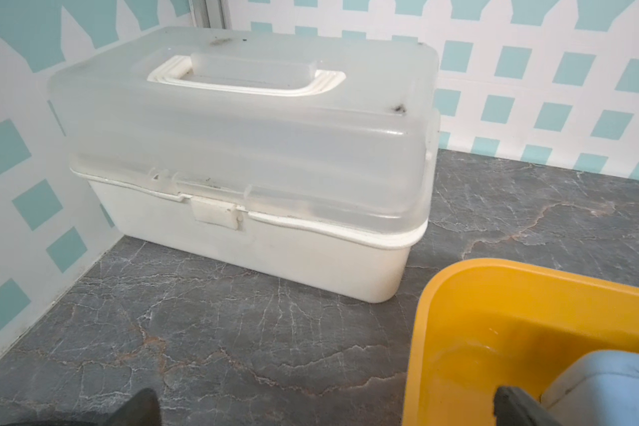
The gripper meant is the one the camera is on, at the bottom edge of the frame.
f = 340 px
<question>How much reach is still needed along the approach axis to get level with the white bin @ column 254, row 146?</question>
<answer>0.12 meters</answer>
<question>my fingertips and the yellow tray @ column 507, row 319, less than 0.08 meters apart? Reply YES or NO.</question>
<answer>NO</answer>
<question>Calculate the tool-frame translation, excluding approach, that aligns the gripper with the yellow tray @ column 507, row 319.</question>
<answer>Right 0.11 meters, then down 0.05 meters</answer>
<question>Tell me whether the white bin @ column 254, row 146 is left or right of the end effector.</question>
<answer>Left</answer>
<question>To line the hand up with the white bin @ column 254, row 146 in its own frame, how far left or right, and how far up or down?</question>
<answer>Left 0.04 meters, then up 0.04 meters</answer>
